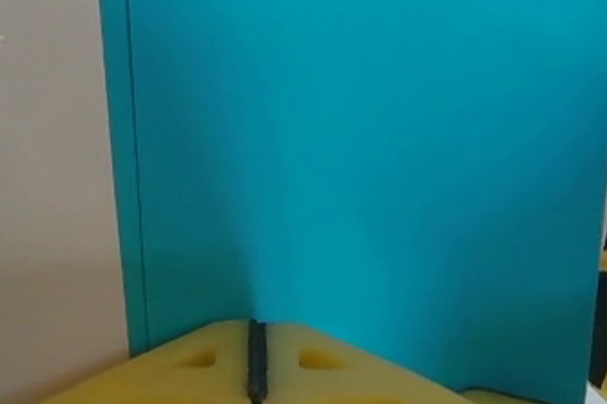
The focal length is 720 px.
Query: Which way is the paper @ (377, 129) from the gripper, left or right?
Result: right
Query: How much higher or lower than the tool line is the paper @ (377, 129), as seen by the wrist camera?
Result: up 2.3 cm
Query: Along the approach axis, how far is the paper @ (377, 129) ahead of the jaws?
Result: 2.0 cm
